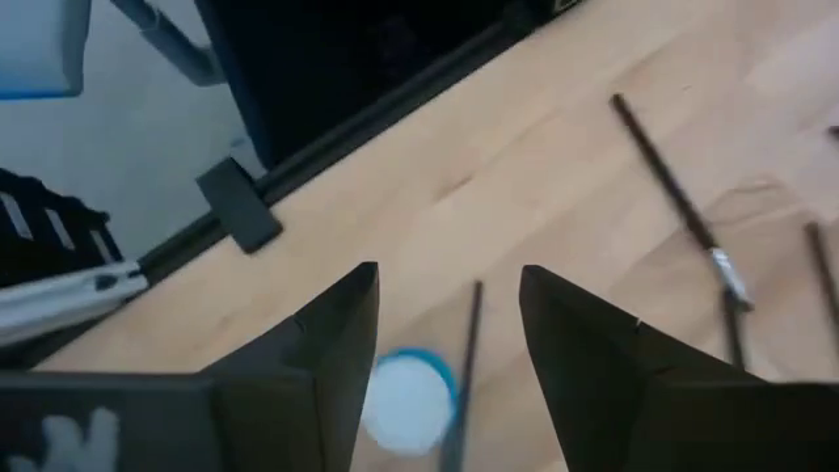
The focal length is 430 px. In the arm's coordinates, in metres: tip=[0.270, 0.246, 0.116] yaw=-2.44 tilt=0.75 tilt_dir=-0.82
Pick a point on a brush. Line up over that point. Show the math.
Brush: pixel (469, 354)
Going straight down, the gripper lands at: (448, 361)
Offset right in the image ≈ 0.012 m
Offset up in the image ≈ 0.003 m
Image right, in the arm's axes = (cos(yaw), sin(yaw)) = (cos(-2.44), sin(-2.44)) = (-0.764, -0.645)
Image up, in the arm's axes = (-sin(yaw), cos(yaw)) = (0.645, -0.764)
Move = offset right × image right + offset up × image up = 0.012 × (-0.764, -0.645) + 0.003 × (0.645, -0.764) = (-0.007, -0.010) m
New position = tip + move = (0.270, 0.246) + (-0.007, -0.010) = (0.263, 0.236) m
Distance to move = √((-0.007)² + (-0.010)²) = 0.012 m
Lined up before moving (within 0.02 m)? 0.012 < 0.02, so yes
